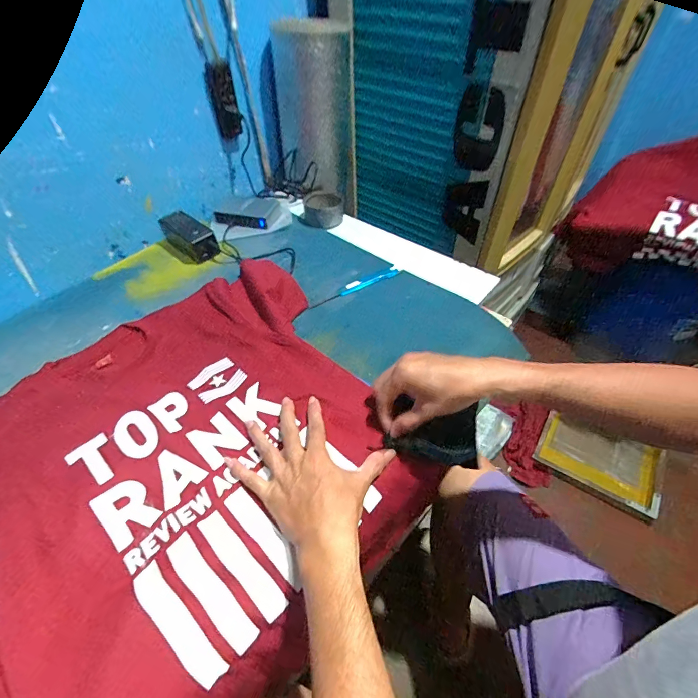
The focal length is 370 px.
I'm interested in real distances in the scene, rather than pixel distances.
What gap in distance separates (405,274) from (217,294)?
31.9cm

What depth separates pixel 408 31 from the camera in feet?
2.872

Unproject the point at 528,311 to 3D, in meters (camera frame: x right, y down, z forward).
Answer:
(0.789, -0.166, 1.633)

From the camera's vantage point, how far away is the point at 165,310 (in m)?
0.610

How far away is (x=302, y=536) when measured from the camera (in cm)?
34.4

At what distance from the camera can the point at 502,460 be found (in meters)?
1.122

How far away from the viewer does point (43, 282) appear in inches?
26.75

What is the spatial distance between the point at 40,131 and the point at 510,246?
1.112 meters

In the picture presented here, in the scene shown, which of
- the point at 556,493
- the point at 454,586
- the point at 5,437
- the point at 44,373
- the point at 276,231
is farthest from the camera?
the point at 556,493

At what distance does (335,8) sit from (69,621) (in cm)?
107.4

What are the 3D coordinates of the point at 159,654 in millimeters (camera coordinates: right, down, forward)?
(-169, 271, 330)

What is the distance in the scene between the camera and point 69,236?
2.239 ft

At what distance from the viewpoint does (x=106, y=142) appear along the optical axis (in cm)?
67.1

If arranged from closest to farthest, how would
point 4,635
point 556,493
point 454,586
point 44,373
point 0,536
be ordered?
point 4,635 → point 0,536 → point 44,373 → point 454,586 → point 556,493

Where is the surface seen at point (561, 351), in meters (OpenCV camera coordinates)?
(0.779, 0.010, 1.365)

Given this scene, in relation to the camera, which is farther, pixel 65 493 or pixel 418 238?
pixel 418 238

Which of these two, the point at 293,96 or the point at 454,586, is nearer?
the point at 293,96

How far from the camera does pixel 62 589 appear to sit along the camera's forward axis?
35.2 cm

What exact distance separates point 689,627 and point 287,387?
41.7 cm

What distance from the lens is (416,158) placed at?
88.3cm

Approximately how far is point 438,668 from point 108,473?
86.5cm

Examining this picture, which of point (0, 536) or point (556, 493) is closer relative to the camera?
point (0, 536)

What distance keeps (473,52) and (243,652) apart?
86.9 cm
